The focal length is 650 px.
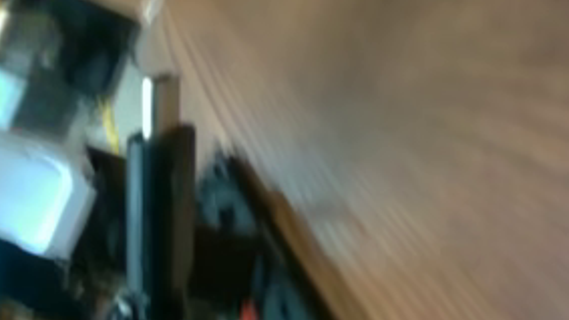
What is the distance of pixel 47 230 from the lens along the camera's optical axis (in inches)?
14.03

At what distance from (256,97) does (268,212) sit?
12.0 centimetres

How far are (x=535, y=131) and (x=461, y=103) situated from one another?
54mm

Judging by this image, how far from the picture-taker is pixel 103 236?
14.45 inches

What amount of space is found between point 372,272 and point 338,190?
0.223 ft

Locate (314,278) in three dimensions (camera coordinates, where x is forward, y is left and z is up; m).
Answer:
(0.453, -0.018, -0.078)

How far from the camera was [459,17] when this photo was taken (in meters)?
0.41

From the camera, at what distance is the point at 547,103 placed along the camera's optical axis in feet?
1.14

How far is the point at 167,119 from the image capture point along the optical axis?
0.288ft

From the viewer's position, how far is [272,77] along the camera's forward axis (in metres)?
0.58

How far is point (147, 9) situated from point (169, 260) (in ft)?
2.96

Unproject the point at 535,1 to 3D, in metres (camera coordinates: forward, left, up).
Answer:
(0.369, -0.133, 0.086)

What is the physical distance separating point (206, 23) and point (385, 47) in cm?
32.5

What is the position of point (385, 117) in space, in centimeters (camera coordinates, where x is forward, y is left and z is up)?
(44.2, -6.3, 2.8)

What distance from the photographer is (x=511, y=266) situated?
1.106ft

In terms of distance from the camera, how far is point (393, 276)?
1.303 ft

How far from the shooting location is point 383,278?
15.84 inches

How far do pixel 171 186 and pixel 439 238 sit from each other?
0.31 meters
